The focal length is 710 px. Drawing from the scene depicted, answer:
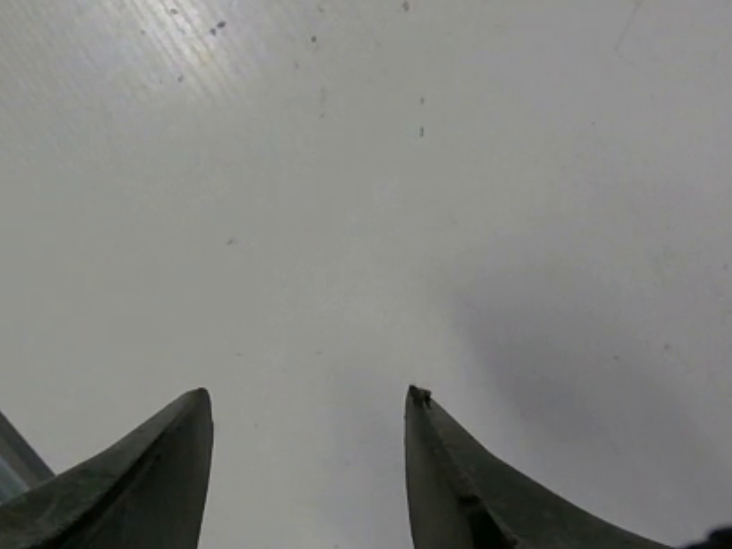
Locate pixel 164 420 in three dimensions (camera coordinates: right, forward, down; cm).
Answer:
(-3.6, 12.2, 2.6)

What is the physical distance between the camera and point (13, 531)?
0.073 metres

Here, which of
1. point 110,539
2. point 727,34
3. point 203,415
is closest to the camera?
point 110,539

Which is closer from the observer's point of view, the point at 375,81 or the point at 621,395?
the point at 375,81

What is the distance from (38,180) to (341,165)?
11.7 cm

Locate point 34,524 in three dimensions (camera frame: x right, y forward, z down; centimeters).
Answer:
(-3.7, 7.6, 2.8)

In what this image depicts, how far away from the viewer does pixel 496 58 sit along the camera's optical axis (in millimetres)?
234

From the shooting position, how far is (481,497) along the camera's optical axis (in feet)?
0.285

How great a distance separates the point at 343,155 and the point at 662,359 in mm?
135

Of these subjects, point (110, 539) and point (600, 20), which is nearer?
point (110, 539)

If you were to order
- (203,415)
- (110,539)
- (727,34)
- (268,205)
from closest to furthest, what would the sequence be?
(110,539), (203,415), (727,34), (268,205)

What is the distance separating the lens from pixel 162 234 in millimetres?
265

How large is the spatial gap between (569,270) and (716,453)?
9.1 centimetres

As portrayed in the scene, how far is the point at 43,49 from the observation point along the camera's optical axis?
25.0 cm

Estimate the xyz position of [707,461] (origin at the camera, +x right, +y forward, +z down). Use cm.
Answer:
(12.8, 26.5, 7.0)

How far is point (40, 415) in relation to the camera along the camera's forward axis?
29.7cm

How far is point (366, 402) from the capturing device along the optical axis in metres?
0.275

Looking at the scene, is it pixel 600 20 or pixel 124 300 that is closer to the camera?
pixel 600 20

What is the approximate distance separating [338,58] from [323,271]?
75mm

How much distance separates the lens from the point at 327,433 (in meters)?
0.282

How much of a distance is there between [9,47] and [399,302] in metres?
0.168

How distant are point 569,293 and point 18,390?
230mm

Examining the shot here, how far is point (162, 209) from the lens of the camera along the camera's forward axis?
0.861 ft
